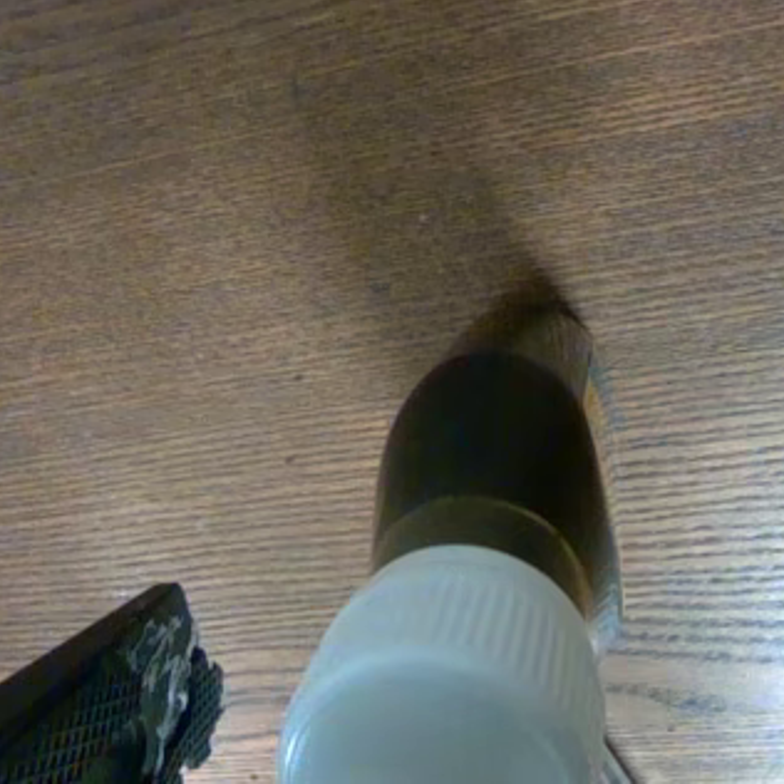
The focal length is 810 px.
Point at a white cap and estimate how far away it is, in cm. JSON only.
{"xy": [450, 688], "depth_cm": 6.8}
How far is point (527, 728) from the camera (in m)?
0.07
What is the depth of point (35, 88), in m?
0.18
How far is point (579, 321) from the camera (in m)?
0.17
